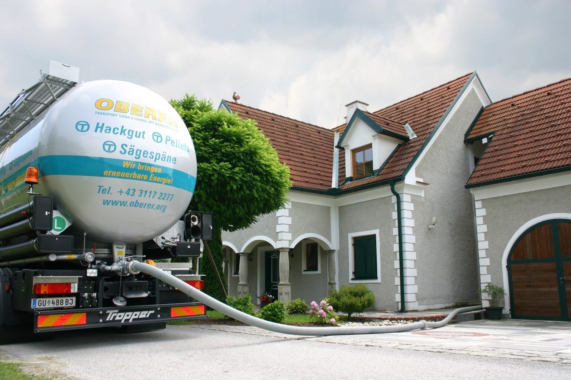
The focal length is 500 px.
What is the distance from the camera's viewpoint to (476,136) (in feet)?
55.1

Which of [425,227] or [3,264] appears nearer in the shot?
[3,264]

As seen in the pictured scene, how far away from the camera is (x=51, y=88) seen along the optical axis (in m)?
8.84

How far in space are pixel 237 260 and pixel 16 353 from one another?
1406 centimetres

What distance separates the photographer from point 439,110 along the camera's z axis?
54.0ft

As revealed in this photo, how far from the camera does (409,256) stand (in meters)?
14.5

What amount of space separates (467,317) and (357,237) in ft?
14.3

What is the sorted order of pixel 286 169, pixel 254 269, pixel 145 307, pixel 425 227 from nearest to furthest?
pixel 145 307 → pixel 286 169 → pixel 425 227 → pixel 254 269

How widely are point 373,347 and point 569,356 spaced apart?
8.00 ft

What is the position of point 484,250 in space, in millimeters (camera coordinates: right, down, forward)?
(5642, 1726, 14164)

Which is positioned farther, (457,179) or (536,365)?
(457,179)

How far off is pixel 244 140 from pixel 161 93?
3112mm

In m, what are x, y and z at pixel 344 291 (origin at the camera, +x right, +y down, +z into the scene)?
(1.42, 2.46, 12.05)

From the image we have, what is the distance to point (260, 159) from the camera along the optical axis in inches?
453

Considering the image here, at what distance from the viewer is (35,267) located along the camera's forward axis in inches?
296

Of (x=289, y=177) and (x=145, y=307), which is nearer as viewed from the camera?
(x=145, y=307)

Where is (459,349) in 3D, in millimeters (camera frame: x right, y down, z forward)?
(2391, 2187, 6848)

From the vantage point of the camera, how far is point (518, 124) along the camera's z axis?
615 inches

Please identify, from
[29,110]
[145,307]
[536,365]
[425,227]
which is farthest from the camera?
[425,227]

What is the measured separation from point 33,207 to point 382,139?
11503 mm

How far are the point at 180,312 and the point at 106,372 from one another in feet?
8.68

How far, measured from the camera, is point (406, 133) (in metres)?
16.7

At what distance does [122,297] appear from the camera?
298 inches
